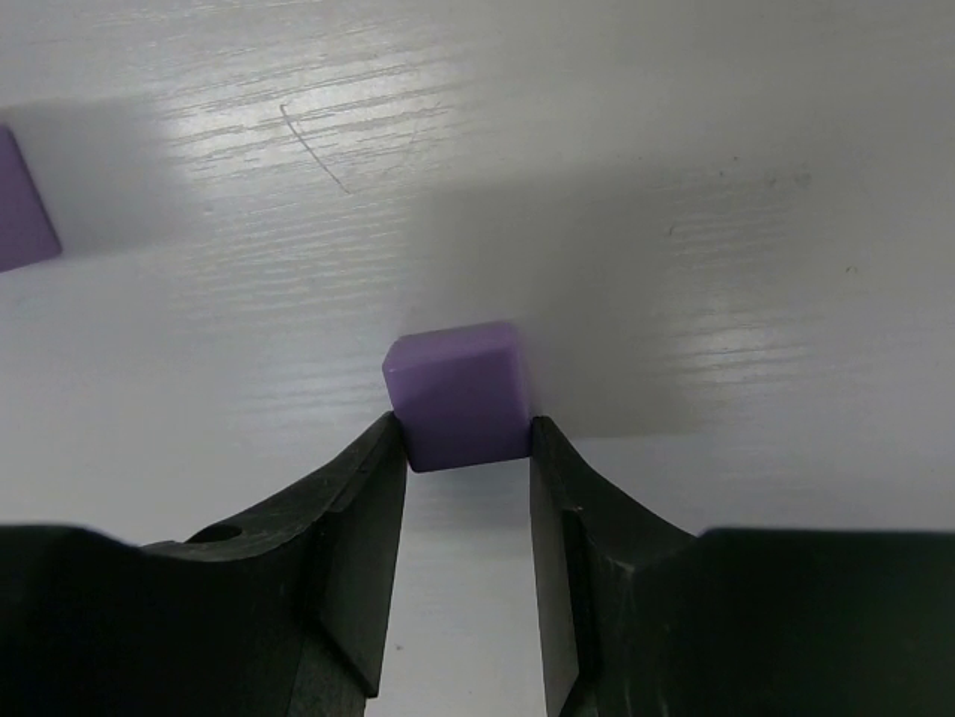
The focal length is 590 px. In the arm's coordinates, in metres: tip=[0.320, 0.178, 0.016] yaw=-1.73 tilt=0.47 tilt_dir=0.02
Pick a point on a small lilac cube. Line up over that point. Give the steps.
Small lilac cube: pixel (455, 380)
Where the gripper would land: (467, 429)
Offset right in the image ~ 0.000 m
Offset up in the image ~ 0.020 m
Image right, in the arm's axes = (cos(yaw), sin(yaw)) = (cos(-1.73), sin(-1.73)) = (-0.159, -0.987)
Image up, in the arm's axes = (-sin(yaw), cos(yaw)) = (0.987, -0.159)
Move = offset right * image right + offset up * image up = 0.000 * (-0.159, -0.987) + 0.020 * (0.987, -0.159) = (0.020, -0.003) m
New position = tip + move = (0.320, 0.178) + (0.020, -0.003) = (0.340, 0.175) m
Length of the move = sqrt(0.020**2 + (-0.003)**2) = 0.02022 m
Lined up already (within 0.02 m)? 0.02022 >= 0.02, so no
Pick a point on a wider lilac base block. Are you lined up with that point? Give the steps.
Wider lilac base block: pixel (27, 238)
Where the gripper would land: (467, 429)
Offset right in the image ~ -0.099 m
Offset up in the image ~ 0.049 m
Image right, in the arm's axes = (cos(yaw), sin(yaw)) = (cos(-1.73), sin(-1.73)) = (-0.159, -0.987)
Image up, in the arm's axes = (-sin(yaw), cos(yaw)) = (0.987, -0.159)
Move = offset right * image right + offset up * image up = -0.099 * (-0.159, -0.987) + 0.049 * (0.987, -0.159) = (0.064, 0.090) m
New position = tip + move = (0.320, 0.178) + (0.064, 0.090) = (0.384, 0.268) m
Length of the move = sqrt(0.064**2 + 0.090**2) = 0.110 m
Lined up (within 0.02 m)? 0.110 >= 0.02, so no
